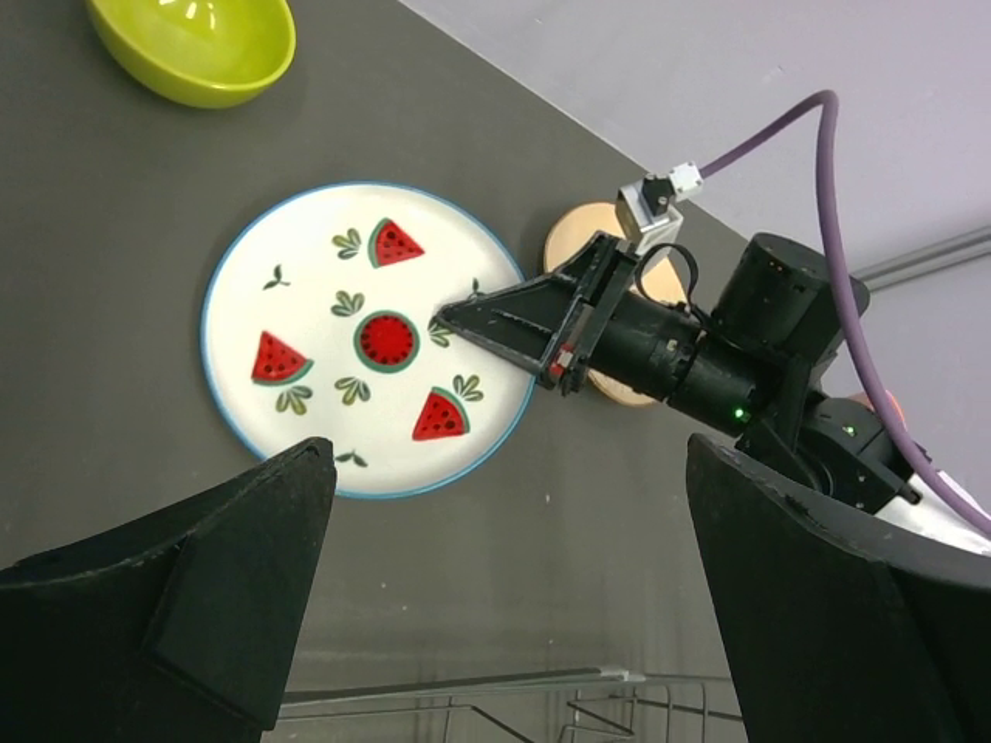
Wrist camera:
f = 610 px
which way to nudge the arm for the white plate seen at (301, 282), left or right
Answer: Left.
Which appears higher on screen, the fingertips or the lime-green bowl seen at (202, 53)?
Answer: The lime-green bowl seen at (202, 53).
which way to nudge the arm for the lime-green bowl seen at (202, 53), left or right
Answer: Left.
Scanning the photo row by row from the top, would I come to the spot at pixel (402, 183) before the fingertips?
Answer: Yes.
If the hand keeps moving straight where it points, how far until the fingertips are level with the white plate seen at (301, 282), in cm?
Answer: Around 21.6 centimetres.
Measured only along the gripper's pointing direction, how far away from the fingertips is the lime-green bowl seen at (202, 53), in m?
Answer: Around 0.317 metres.
